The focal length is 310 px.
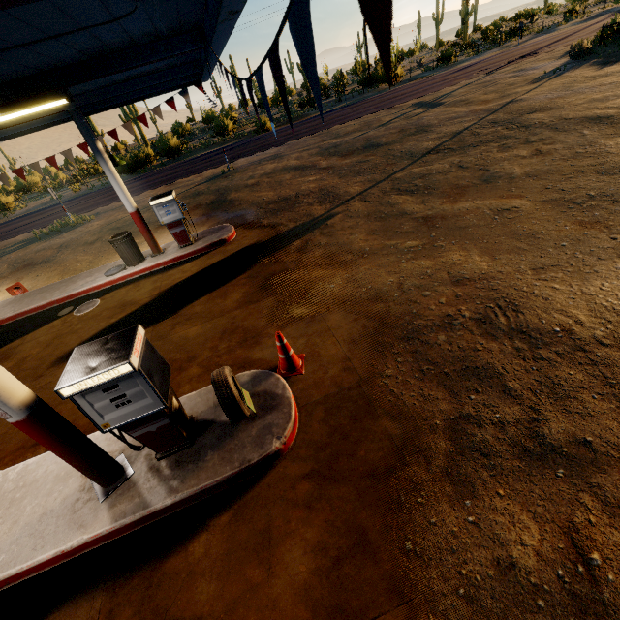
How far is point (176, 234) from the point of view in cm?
927

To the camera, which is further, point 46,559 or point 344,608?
point 46,559

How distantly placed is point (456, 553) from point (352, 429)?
144 cm

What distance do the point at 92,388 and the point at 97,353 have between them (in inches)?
13.8

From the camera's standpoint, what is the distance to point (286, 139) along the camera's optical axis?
1952cm

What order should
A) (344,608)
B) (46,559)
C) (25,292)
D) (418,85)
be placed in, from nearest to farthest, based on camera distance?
(344,608)
(46,559)
(25,292)
(418,85)

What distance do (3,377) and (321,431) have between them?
311 centimetres

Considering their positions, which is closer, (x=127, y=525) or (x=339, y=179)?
(x=127, y=525)

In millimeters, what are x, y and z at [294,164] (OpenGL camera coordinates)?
(-696, 6757, -14367)

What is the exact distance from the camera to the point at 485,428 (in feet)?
10.9

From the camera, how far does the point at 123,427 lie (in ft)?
10.8

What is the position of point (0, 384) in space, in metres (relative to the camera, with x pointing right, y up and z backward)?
(-2.64, -0.63, -2.64)

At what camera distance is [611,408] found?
3.15 m

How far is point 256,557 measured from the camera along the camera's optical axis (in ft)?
9.50

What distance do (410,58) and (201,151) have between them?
2094 inches

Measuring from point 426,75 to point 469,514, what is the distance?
3708 centimetres

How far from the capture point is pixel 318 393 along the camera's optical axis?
13.8 ft

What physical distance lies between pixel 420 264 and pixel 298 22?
5453 millimetres

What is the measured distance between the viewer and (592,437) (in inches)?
117

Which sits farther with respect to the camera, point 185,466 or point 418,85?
point 418,85

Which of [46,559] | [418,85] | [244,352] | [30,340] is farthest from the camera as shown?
[418,85]

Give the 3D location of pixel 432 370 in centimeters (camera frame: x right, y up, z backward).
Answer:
(161, -80, -408)

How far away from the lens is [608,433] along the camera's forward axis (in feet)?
9.75
